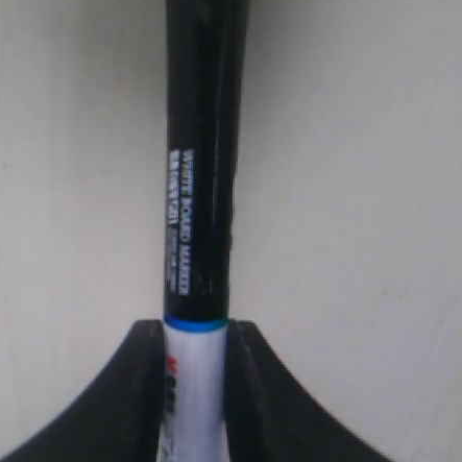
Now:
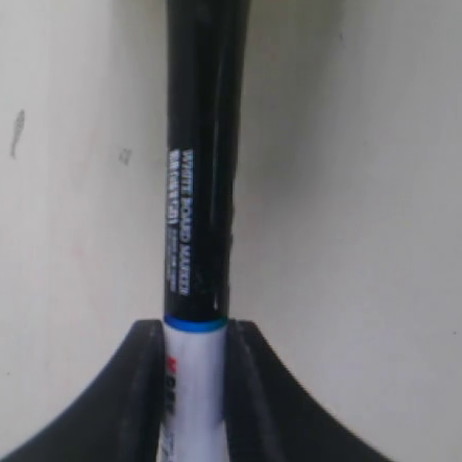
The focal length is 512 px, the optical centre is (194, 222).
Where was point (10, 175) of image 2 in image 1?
out of view
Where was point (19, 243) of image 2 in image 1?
out of view
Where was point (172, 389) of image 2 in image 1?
moved
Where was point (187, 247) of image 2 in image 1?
moved
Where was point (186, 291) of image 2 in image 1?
moved
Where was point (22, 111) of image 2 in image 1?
out of view
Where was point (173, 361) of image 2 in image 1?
moved
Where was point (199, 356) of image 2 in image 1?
moved
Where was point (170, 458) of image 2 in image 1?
moved
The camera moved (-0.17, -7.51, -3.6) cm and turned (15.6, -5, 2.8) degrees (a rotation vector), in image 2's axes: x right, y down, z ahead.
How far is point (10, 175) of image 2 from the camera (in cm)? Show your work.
Same point in image 1: out of view, so can't triangulate
Depth by eye ~ 14.9 cm
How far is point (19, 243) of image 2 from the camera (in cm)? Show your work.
Same point in image 1: out of view, so can't triangulate
Depth by eye ~ 15.4 cm
